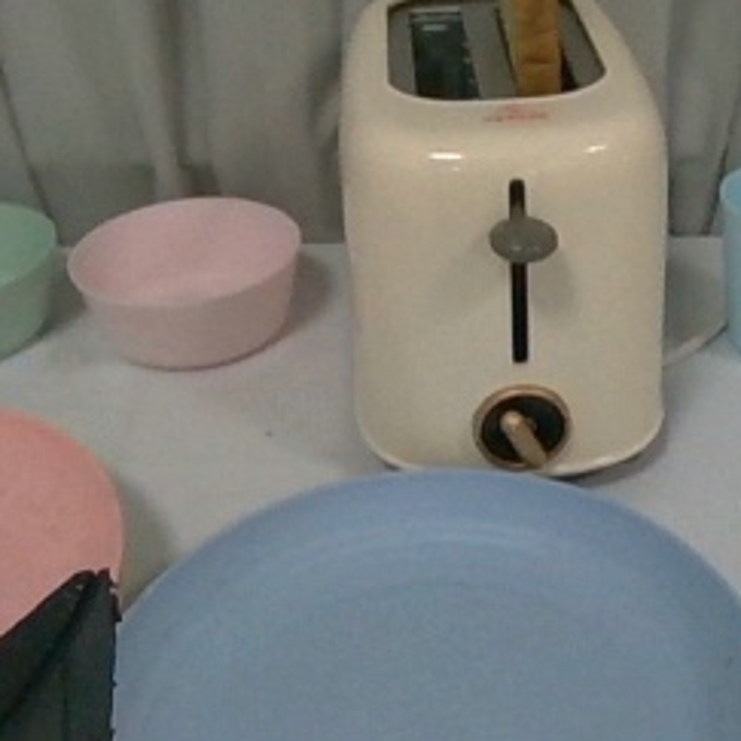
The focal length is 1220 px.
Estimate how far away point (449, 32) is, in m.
0.560
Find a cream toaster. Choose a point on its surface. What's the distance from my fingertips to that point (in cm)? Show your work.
Where the fingertips would meet: at (556, 580), depth ≈ 10.0 cm
Cream toaster: at (504, 208), depth ≈ 45.0 cm
Ahead = object depth - fingertip depth = 45.0 - 10.0 = 35.0 cm
Right of the fingertips ≈ 0.8 cm
Down from the fingertips ≈ -5.9 cm
Straight-line distance = √(ahead² + right² + down²) = √(35.0² + 0.8² + (-5.9)²) = 35.5 cm
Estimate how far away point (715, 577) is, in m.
0.438
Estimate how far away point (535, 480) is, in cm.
48.6
